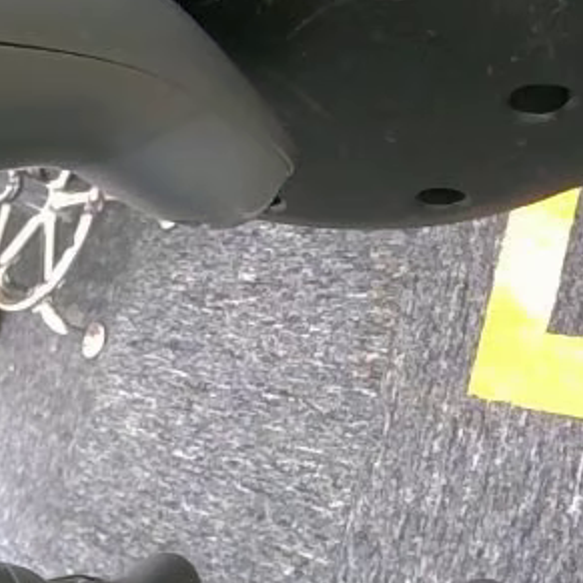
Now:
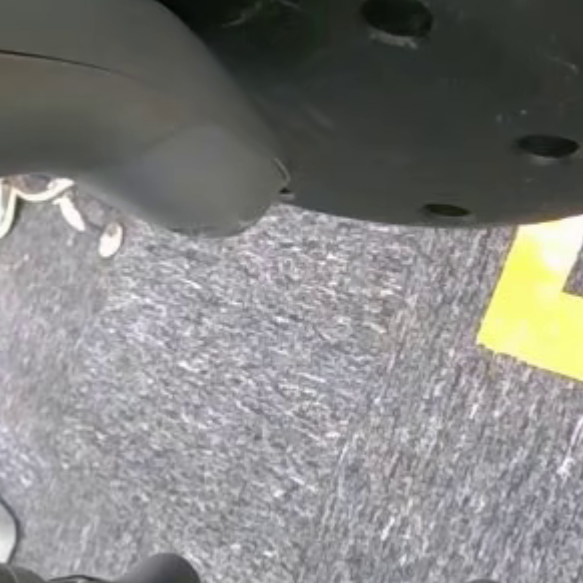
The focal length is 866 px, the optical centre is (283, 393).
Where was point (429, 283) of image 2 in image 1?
[414, 341]
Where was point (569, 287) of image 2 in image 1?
[553, 327]
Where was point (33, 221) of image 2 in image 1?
[14, 332]
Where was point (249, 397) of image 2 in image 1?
[248, 478]
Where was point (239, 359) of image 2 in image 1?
[234, 441]
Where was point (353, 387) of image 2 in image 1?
[351, 454]
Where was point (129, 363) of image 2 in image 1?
[124, 459]
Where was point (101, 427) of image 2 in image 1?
[102, 528]
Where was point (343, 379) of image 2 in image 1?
[340, 447]
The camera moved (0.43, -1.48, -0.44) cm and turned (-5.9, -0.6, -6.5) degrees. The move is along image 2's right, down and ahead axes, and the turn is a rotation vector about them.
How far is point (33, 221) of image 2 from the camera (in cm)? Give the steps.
Match in image 1: (14, 332)
Lens distortion: small
Corrected for the turn = (14, 332) rotated by (5.9, 0.6, 6.5) degrees = (34, 212)
Shift in y = 212 - 221 = -9 px, too small to triangulate
Depth ≈ 152.5 cm
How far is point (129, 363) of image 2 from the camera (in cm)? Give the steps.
Match in image 1: (124, 459)
Lens distortion: small
Corrected for the turn = (124, 459) rotated by (5.9, 0.6, 6.5) degrees = (132, 352)
Shift in y = 352 - 363 = -11 px
Pixels from centre = 352 - 393 = -41 px
Depth = (focal length · move down - pixels from centre · move ahead) / shift = (866 · (-1.48) - (-41) · (-0.44)) / (-11) = (-1281.68 - 18.04) / (-11) = -1299.72 / (-11) = 118.2 cm
